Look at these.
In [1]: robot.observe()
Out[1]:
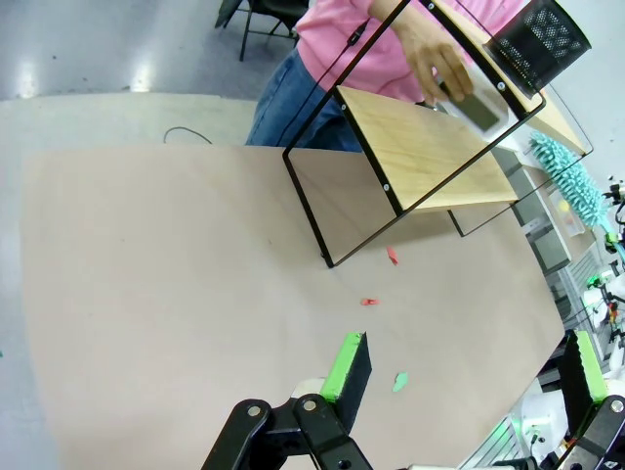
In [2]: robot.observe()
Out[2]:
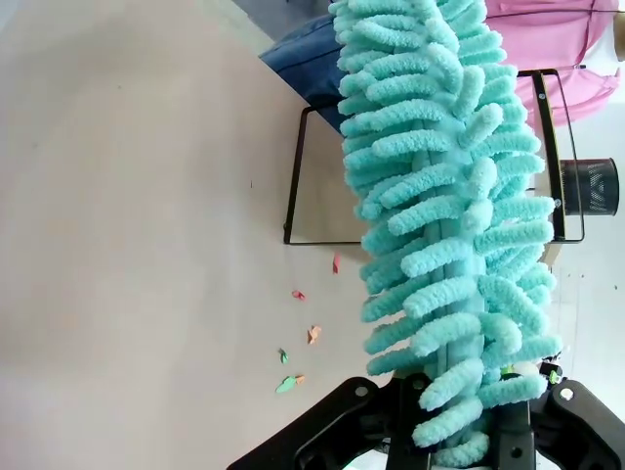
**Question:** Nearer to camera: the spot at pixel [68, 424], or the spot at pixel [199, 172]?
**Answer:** The spot at pixel [68, 424]

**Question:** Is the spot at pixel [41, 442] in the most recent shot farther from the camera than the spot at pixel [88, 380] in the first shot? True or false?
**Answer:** False

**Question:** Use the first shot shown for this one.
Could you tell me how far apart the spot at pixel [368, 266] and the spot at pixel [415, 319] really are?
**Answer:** 11.9cm

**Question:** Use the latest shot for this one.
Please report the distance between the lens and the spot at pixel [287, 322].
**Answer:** 52.6cm

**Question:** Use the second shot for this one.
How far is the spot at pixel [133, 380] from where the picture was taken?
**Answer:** 31.8cm

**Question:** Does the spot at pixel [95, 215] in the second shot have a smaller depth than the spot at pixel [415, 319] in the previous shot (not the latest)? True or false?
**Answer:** True

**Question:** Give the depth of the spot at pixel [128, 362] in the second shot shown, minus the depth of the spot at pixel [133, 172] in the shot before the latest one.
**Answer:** -11.8cm

